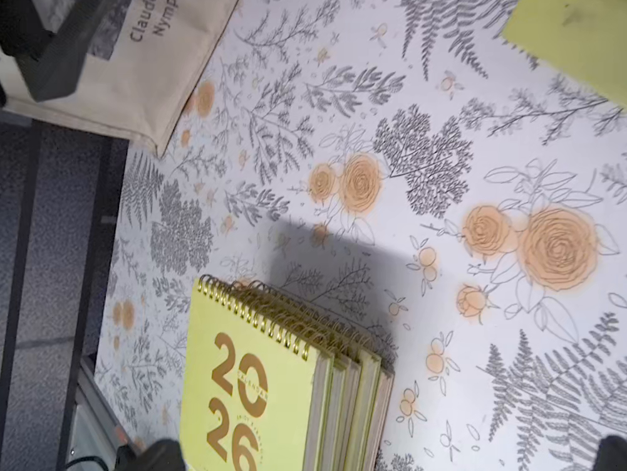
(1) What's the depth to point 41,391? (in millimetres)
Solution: About 744 mm
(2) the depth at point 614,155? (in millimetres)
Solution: About 180 mm
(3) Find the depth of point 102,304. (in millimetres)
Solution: About 731 mm
